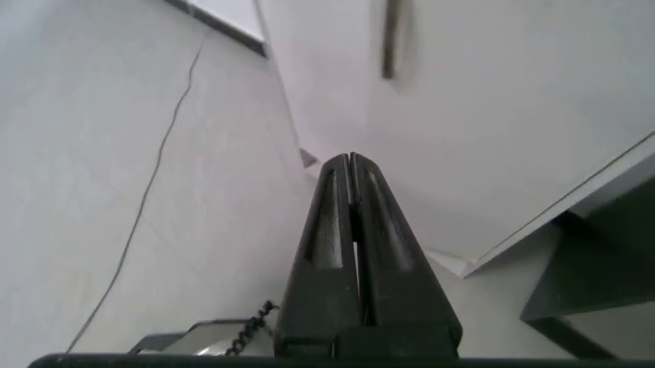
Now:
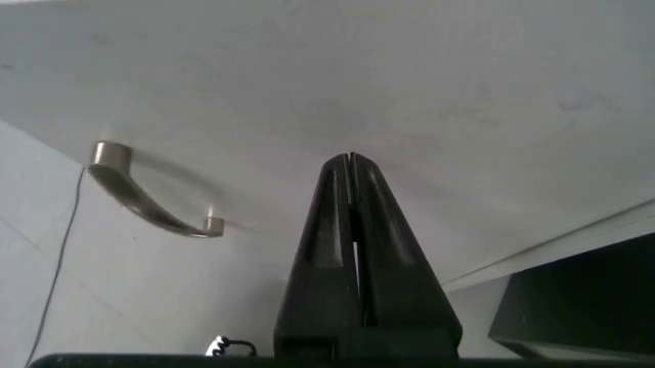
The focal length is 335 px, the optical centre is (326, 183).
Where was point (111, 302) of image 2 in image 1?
[179, 250]
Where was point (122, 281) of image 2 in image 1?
[191, 234]
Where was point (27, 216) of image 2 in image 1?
[116, 170]
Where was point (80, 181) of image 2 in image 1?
[163, 146]
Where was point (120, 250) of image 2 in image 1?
[191, 208]
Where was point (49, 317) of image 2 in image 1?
[127, 256]
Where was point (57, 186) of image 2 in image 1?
[143, 149]
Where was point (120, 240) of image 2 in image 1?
[192, 199]
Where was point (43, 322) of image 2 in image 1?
[121, 259]
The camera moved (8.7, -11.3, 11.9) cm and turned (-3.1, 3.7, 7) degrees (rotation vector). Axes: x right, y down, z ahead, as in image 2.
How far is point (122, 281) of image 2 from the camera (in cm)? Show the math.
In image 1: (191, 234)
Lens distortion: small
Corrected for the turn = (191, 234) rotated by (3.1, -3.7, -7) degrees = (173, 234)
Disparity in x = 173 - 122 = 51 px
Pixels from centre = 173 - 326 = -153 px
Depth = (focal length · move right - pixels from centre · move ahead) / disparity = (335 · 8.7 - (-153) · 11.9) / 51 = (2914.5 - (-1820.7)) / 51 = 4735.2 / 51 = 92.8 cm
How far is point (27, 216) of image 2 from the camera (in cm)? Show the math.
In image 1: (116, 170)
Lens distortion: small
Corrected for the turn = (116, 170) rotated by (3.1, -3.7, -7) degrees = (83, 179)
Disparity in x = 83 - 27 = 56 px
Pixels from centre = 83 - 326 = -243 px
Depth = (focal length · move right - pixels from centre · move ahead) / disparity = (335 · 8.7 - (-243) · 11.9) / 56 = (2914.5 - (-2891.7)) / 56 = 5806.2 / 56 = 103.7 cm
